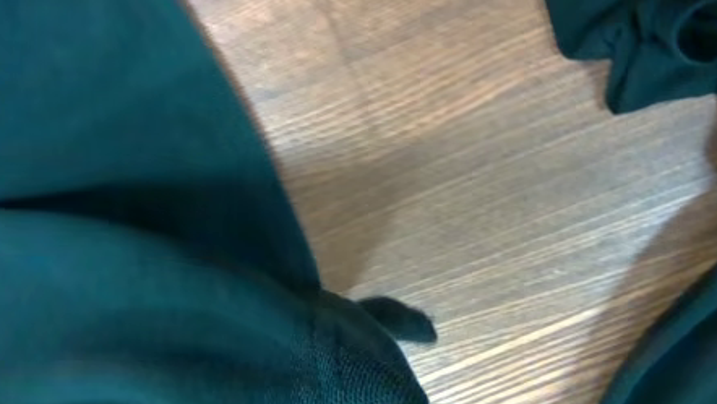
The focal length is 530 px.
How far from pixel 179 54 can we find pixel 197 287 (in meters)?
0.122

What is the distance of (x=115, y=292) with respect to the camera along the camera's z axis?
301 mm

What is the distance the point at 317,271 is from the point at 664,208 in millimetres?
183

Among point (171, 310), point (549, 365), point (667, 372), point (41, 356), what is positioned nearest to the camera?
point (667, 372)

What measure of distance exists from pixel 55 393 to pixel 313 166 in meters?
0.199

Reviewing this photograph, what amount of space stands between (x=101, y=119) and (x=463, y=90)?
19.2cm

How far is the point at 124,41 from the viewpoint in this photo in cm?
28.9

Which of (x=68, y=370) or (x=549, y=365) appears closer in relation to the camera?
(x=549, y=365)

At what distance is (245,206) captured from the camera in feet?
0.945

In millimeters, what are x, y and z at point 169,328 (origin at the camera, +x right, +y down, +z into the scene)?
(-103, 70, 297)

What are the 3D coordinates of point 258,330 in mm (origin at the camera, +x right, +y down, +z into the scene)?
(-53, 69, 285)

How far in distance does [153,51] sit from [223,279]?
0.404 feet

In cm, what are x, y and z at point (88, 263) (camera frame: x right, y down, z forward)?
(-14.6, 3.4, 30.2)

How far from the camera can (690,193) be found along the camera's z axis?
0.815 feet

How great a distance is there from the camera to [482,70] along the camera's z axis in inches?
10.19

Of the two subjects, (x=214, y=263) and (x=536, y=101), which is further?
(x=214, y=263)

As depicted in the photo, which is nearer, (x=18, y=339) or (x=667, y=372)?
(x=667, y=372)

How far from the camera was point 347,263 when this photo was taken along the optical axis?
0.282m

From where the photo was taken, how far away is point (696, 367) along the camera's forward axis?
232 mm

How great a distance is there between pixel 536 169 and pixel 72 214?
251mm

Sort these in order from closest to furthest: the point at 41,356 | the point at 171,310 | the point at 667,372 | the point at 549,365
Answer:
the point at 667,372, the point at 549,365, the point at 171,310, the point at 41,356

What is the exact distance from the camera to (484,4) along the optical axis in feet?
0.837

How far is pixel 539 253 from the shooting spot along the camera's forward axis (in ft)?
0.867
